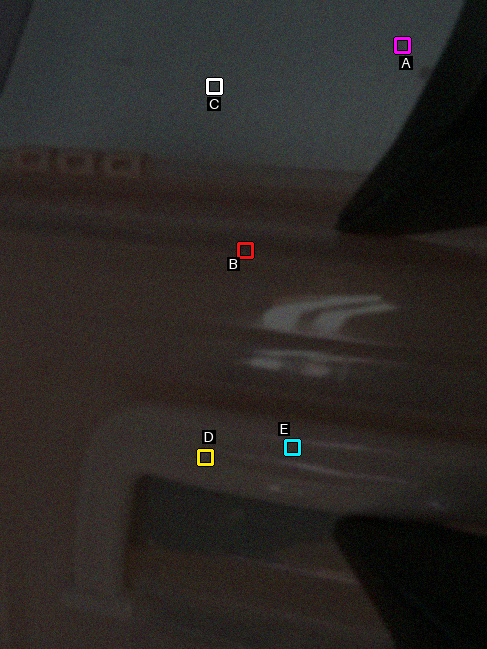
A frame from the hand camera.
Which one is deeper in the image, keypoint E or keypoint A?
Keypoint A
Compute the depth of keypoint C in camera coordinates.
About 35.0 cm
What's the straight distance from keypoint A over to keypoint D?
About 25.2 cm
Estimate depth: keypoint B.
About 16.3 cm
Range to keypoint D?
About 15.4 cm
